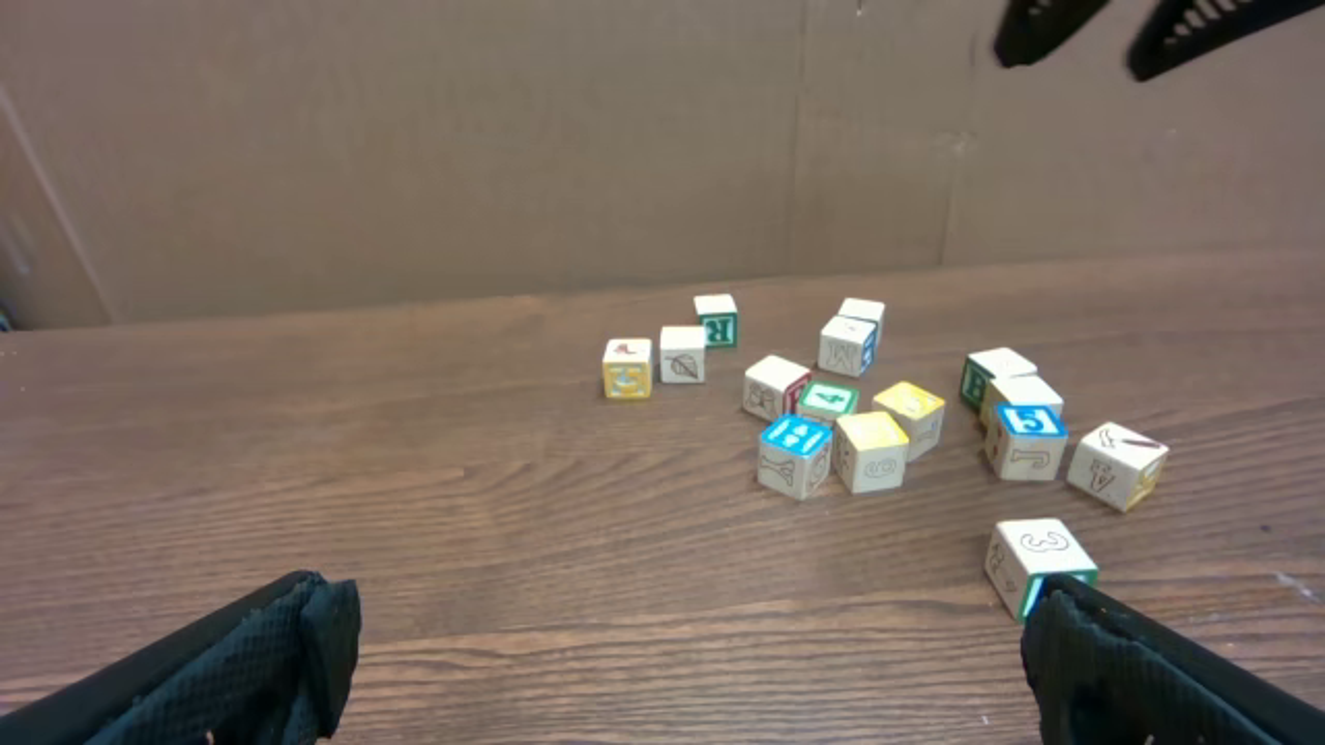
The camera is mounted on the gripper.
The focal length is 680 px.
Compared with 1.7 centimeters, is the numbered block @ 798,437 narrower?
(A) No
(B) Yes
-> A
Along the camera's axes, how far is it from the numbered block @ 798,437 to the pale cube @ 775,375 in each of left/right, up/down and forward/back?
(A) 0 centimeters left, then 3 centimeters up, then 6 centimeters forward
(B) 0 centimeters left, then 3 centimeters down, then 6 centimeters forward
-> A
